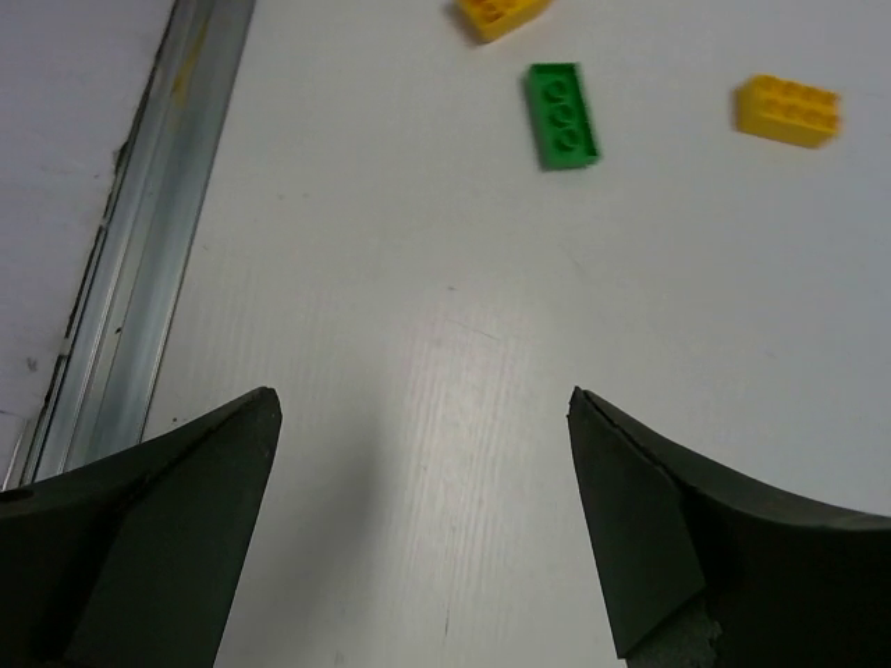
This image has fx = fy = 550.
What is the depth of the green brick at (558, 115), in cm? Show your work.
Real span ~ 3.4 cm
Opposite edges: (531, 121), (584, 110)
Apparent span = sqrt((584 - 531)**2 + (121 - 110)**2) = 54 px
Depth = focal length * real span / apparent span = 550 * 3.4 / 54 = 34.6 cm
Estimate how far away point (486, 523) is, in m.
0.278
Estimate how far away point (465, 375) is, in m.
0.291
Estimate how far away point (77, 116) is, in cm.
27.1
